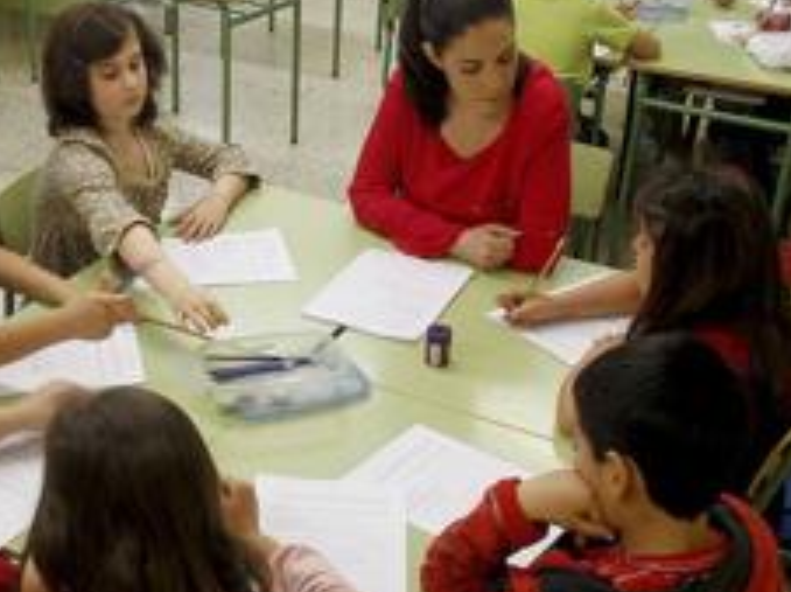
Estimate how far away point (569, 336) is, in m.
2.29
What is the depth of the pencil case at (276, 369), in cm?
214.3
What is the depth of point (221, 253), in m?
2.58
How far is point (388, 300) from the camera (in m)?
2.43
